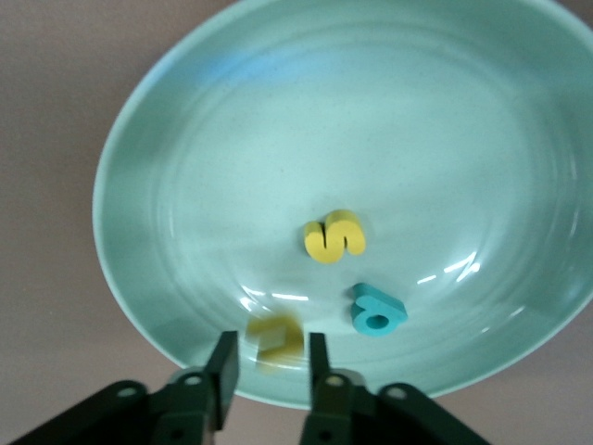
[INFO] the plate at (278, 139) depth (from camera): 128 millimetres.
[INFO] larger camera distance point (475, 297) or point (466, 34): Point (475, 297).
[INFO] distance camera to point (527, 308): 164 millimetres.
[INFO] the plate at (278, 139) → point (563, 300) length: 140 millimetres.
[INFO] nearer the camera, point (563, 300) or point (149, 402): Point (149, 402).
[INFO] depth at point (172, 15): 112 millimetres.
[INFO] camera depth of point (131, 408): 104 millimetres.
